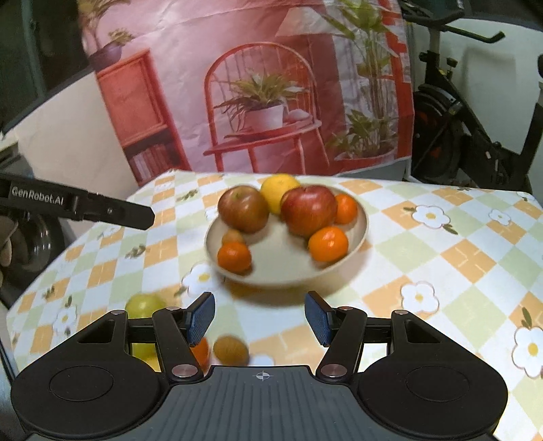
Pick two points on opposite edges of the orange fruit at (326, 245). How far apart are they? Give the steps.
Physical size ~ 4.1 cm
Endpoints: (310, 253), (346, 236)
Size in pixels = sqrt((346 - 310)**2 + (253 - 236)**2) = 40 px
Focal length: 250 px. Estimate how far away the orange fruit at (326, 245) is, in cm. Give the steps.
Depth = focal length * physical size / size in pixels = 250 * 4.1 / 40 = 25.6 cm
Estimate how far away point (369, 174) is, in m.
1.080
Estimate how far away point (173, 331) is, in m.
0.075
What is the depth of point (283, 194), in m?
0.312
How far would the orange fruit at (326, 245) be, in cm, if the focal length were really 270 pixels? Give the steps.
Depth = focal length * physical size / size in pixels = 270 * 4.1 / 40 = 27.7 cm
